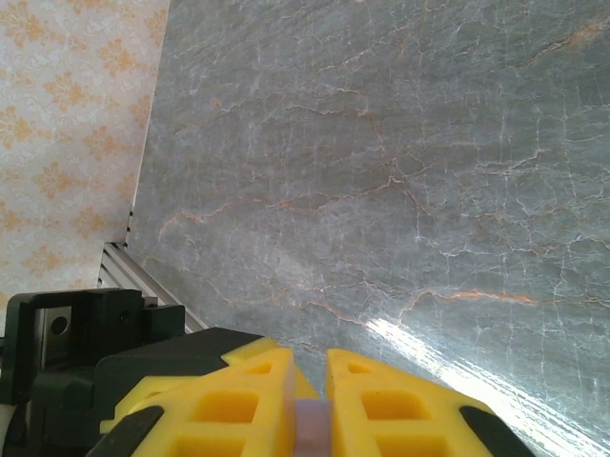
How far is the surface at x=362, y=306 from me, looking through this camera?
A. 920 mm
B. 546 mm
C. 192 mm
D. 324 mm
D
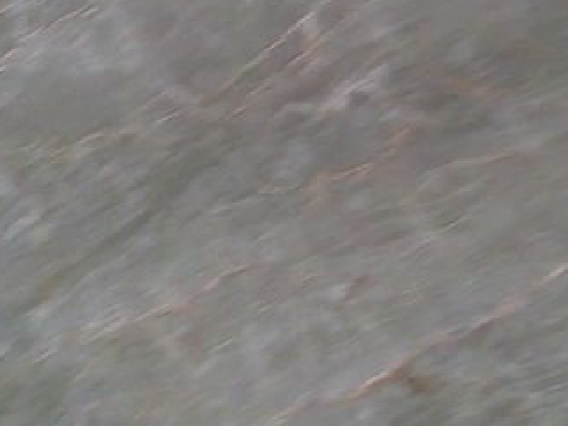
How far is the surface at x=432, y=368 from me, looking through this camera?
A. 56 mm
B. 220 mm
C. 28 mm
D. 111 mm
B
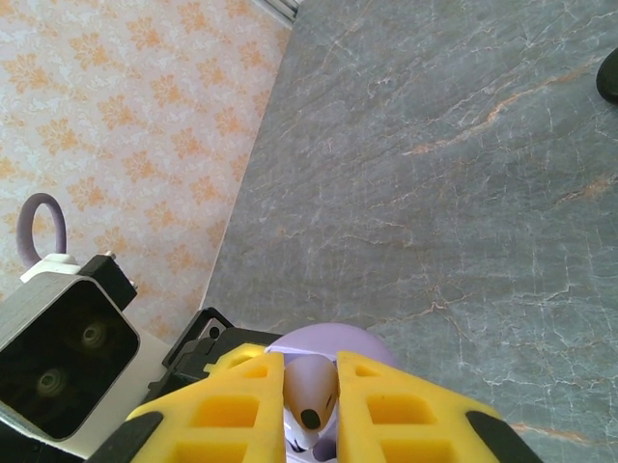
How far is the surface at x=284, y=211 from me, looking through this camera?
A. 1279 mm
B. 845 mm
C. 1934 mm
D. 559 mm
D
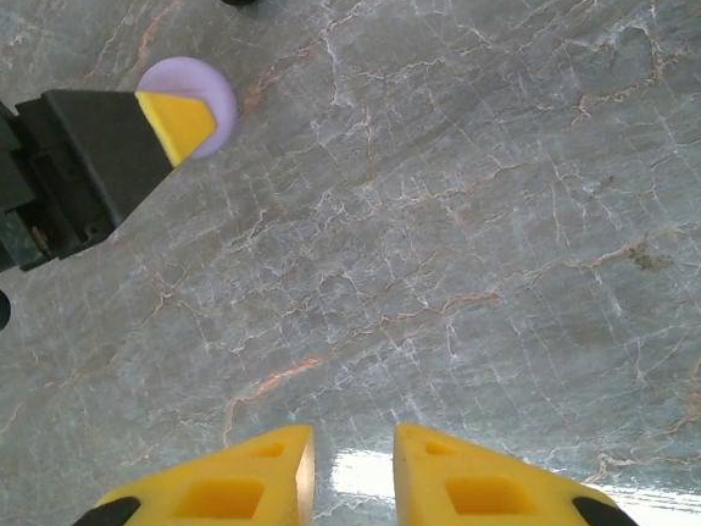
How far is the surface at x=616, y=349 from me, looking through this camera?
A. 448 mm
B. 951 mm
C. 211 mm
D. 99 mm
C
